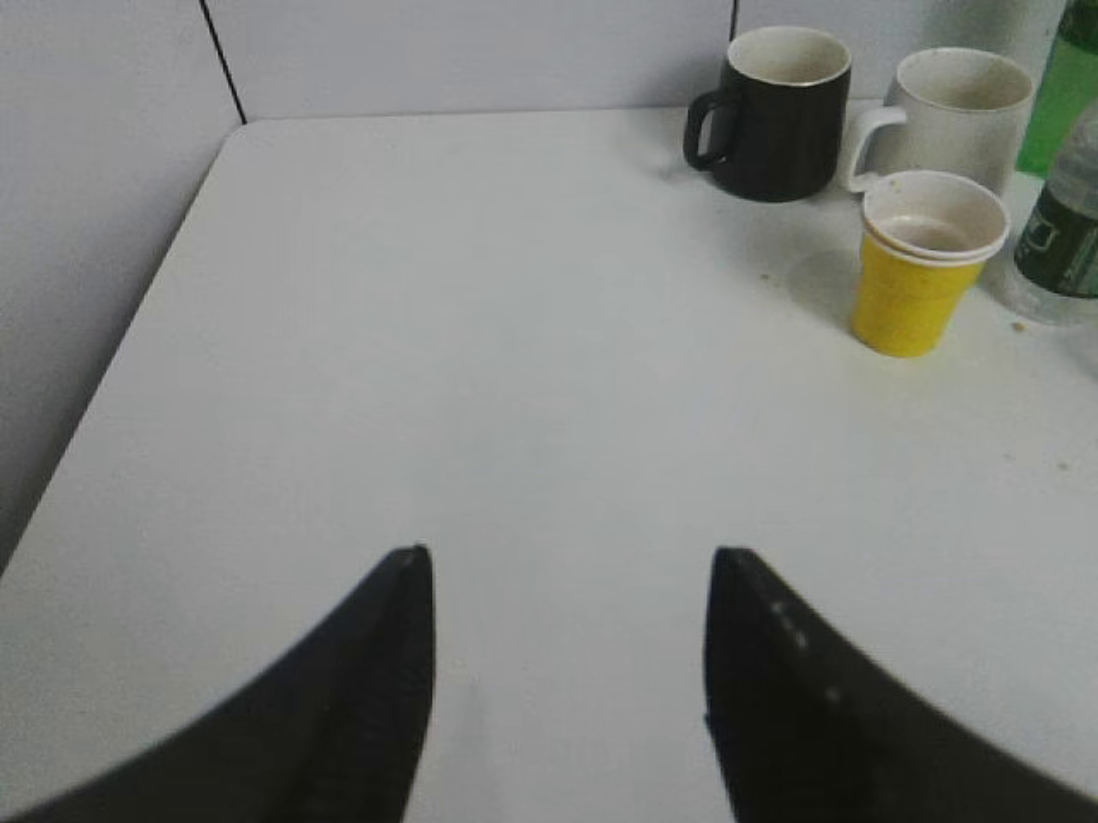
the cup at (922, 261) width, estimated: 6.6 cm
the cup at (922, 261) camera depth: 42.6 cm
